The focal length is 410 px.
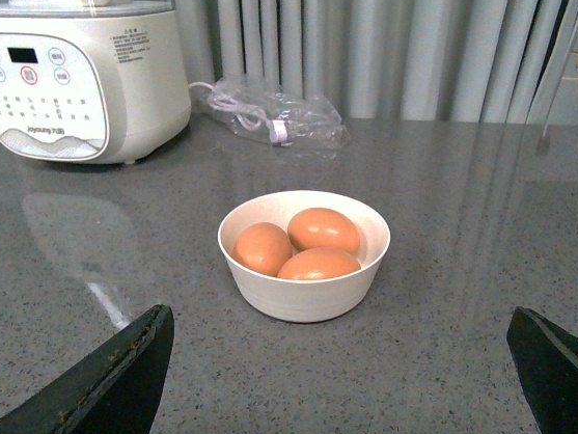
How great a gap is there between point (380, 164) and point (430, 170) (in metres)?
0.060

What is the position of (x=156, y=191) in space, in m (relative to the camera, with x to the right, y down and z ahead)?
(-0.142, -0.027, 0.446)

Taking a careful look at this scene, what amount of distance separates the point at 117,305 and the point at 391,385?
0.190 meters

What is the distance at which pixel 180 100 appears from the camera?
0.542 meters

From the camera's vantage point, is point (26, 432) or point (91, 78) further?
point (91, 78)

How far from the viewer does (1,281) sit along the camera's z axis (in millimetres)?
314

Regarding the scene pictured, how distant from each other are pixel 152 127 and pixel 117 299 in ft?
0.837

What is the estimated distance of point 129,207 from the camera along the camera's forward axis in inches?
16.36

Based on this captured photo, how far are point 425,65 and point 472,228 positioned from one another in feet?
1.200

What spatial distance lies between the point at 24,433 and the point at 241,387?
0.582 feet

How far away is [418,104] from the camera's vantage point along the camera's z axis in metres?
0.671

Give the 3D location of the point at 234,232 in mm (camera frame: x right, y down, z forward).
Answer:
(-39, 11, 296)

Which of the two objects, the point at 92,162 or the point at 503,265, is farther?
the point at 92,162

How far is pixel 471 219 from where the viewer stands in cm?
38.7

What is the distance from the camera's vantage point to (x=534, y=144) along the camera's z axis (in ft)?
1.853

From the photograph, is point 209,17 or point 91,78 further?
point 209,17

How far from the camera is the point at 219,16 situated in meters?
0.629

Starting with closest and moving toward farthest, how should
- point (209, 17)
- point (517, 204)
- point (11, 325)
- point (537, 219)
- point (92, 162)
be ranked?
point (11, 325), point (537, 219), point (517, 204), point (92, 162), point (209, 17)

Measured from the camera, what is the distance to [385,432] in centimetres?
20.2

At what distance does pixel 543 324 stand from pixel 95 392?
0.090 meters

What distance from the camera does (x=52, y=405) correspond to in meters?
0.066

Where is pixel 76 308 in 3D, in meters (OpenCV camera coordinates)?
(-0.147, 0.063, 0.286)

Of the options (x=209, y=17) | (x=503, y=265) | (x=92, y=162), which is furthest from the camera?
(x=209, y=17)
